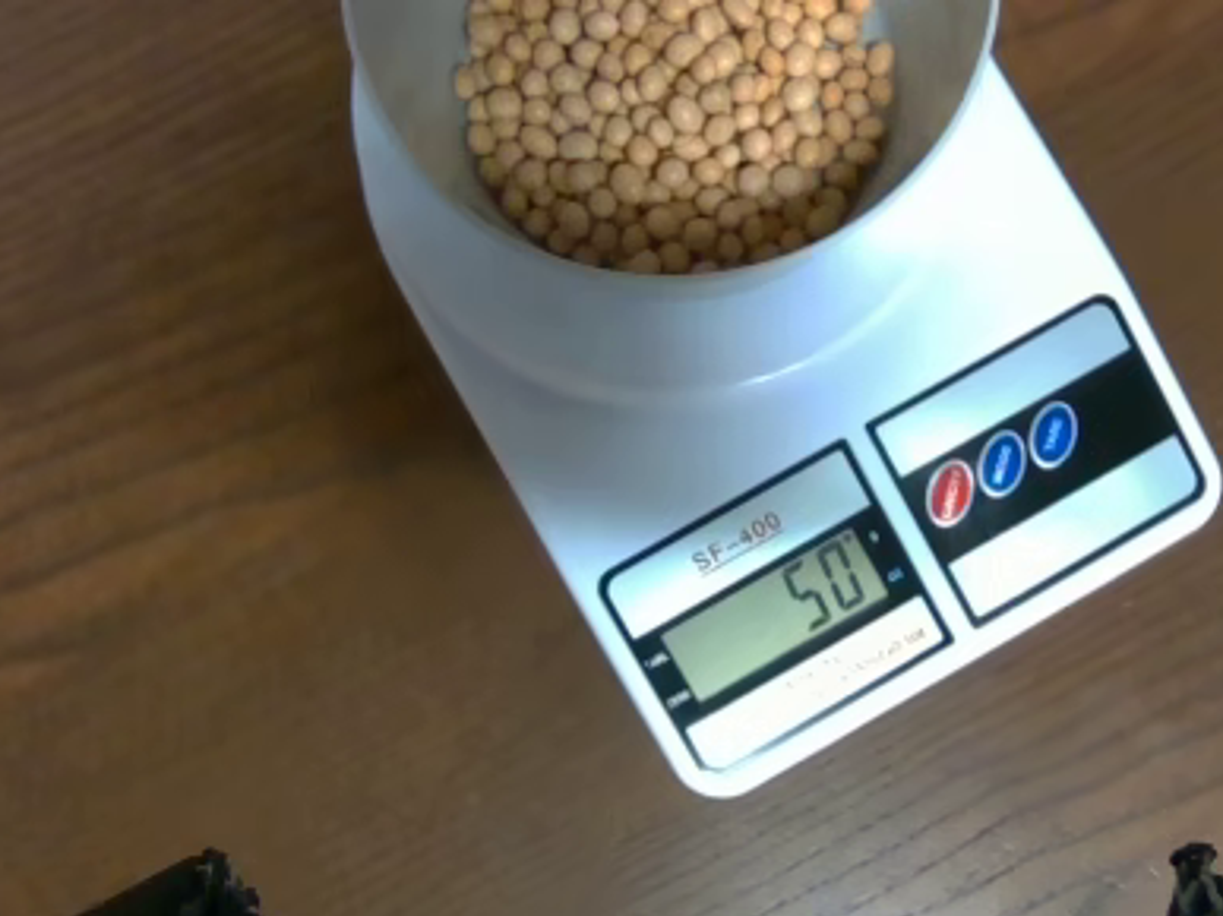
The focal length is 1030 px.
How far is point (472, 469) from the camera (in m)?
0.263
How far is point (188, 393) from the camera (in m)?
0.263
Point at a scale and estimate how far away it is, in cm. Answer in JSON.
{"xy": [832, 506], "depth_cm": 24.3}
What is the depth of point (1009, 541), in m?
0.247
